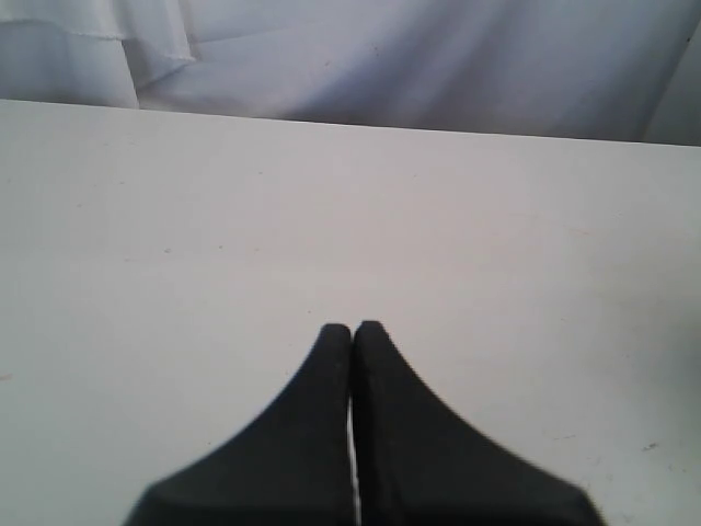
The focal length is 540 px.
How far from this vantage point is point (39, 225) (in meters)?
0.465

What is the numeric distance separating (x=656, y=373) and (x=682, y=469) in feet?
0.240

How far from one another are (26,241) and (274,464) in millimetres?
459

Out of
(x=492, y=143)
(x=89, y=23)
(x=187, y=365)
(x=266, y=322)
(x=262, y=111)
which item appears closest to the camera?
(x=187, y=365)

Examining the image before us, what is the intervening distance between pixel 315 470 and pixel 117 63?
83.7cm

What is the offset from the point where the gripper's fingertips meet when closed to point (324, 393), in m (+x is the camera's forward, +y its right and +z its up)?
(-0.035, -0.005, 0.008)

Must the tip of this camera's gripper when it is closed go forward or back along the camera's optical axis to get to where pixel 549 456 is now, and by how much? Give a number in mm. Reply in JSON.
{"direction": "forward", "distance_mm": 183}

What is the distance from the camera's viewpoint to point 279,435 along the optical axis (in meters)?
0.071

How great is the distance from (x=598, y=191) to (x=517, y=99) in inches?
13.24

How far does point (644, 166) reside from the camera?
0.621 metres

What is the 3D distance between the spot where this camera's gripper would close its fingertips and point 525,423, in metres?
0.238

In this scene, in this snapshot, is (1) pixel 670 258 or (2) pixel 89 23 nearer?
(1) pixel 670 258

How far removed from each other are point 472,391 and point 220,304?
7.29 inches

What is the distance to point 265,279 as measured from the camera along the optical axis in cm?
41.7

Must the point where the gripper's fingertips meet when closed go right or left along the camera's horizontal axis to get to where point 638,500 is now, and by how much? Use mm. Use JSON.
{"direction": "right", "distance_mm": 150}

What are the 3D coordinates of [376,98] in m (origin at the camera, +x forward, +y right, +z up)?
(0.845, 0.043, 0.220)

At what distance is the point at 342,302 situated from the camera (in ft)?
1.312

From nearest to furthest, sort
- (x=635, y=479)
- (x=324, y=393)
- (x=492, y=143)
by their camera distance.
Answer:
(x=324, y=393)
(x=635, y=479)
(x=492, y=143)

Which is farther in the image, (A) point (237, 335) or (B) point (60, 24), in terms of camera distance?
(B) point (60, 24)

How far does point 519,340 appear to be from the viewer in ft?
1.237

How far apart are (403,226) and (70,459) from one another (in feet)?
1.018

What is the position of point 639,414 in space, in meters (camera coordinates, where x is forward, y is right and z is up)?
(0.330, 0.176, -0.107)

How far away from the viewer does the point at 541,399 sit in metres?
0.336

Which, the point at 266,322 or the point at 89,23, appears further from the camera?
the point at 89,23

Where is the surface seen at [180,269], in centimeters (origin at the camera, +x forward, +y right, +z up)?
(42.4, -13.2, -2.4)

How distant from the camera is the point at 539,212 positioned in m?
0.525

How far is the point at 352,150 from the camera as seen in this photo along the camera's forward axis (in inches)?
24.38
